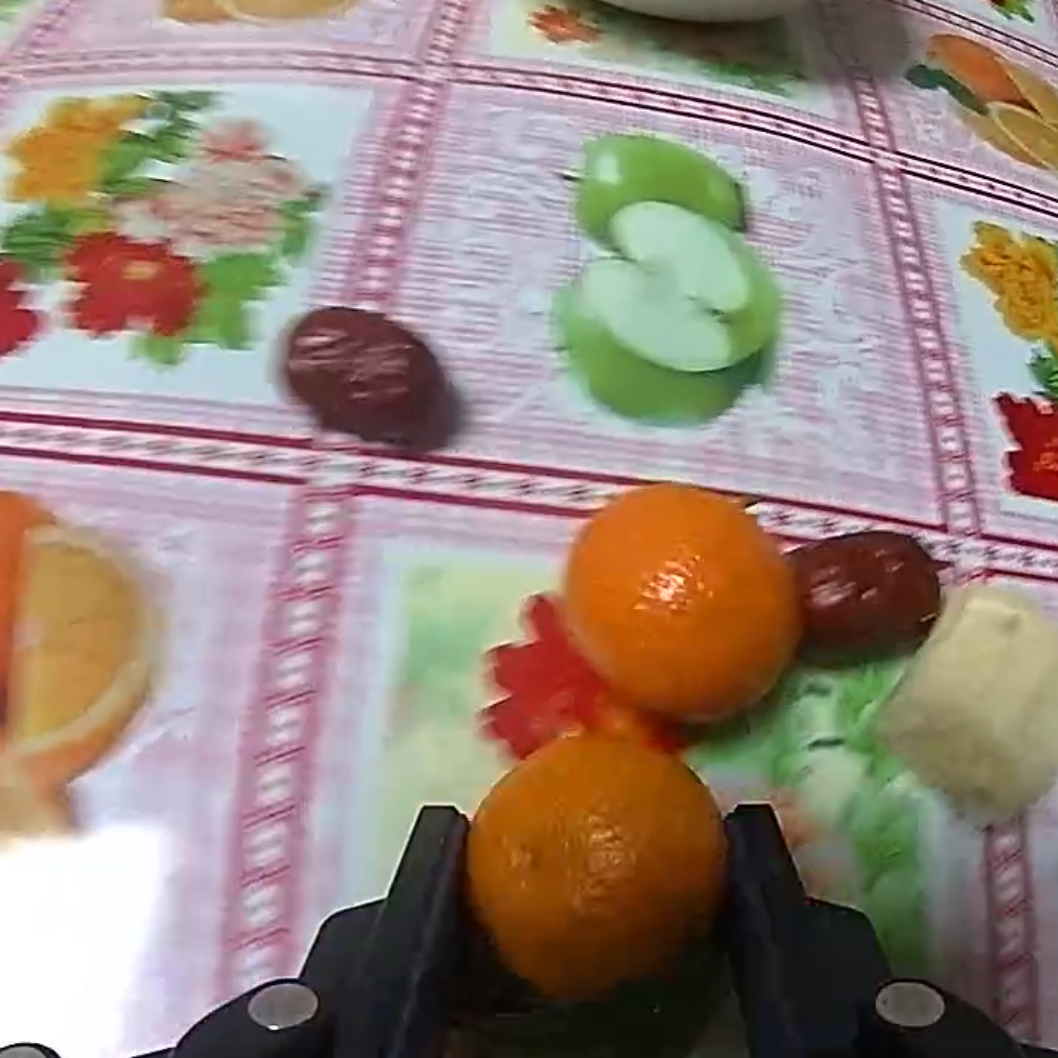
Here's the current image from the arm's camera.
Input: Does the orange near [593, 852] stretch wider than 2 centimeters?
A: Yes
B: No
Output: A
Input: Now find how far the orange near [593, 852] is from the pale fruit chunk near [980, 719].
A: 6.6 centimeters
B: 4.6 centimeters
Output: A
Input: How far does the orange near [593, 852] lie from the point of view of this shot?
A: 2.3 centimeters
B: 4.9 centimeters
C: 10.4 centimeters
D: 22.1 centimeters
Output: C
